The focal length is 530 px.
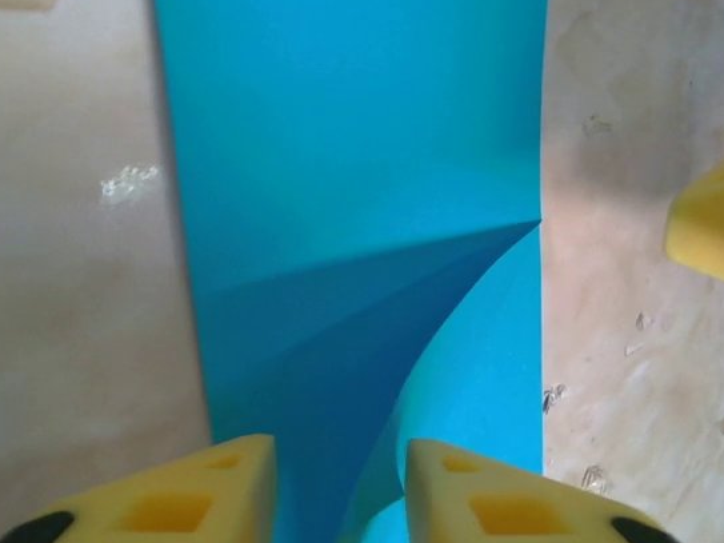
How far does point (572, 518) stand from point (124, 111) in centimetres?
8.7

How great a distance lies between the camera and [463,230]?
127 mm

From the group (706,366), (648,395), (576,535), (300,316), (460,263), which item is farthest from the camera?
(706,366)

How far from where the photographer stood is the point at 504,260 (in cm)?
13.7

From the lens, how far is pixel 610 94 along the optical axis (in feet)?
0.51

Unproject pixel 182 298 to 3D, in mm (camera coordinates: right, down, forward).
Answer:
(-32, 5, 92)

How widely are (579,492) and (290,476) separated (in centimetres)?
5.9

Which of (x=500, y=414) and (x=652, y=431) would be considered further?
(x=652, y=431)

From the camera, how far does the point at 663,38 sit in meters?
0.17

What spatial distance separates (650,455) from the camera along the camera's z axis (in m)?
0.20

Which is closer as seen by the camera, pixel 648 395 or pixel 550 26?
pixel 550 26

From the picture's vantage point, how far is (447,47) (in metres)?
0.12

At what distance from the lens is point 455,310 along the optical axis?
0.423 ft

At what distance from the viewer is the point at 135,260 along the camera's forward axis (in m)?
0.09

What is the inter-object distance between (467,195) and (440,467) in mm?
69

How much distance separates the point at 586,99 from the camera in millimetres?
149

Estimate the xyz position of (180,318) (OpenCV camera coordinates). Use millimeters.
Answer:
(-32, 8, 92)

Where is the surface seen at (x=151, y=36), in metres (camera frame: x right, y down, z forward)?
(-0.034, -0.038, 0.084)

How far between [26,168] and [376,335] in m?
0.07

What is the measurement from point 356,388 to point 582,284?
8.3 cm

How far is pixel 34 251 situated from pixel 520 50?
11.7 cm

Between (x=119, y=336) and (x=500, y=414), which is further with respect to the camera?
(x=500, y=414)

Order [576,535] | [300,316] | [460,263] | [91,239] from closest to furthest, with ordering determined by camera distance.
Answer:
[576,535], [91,239], [300,316], [460,263]
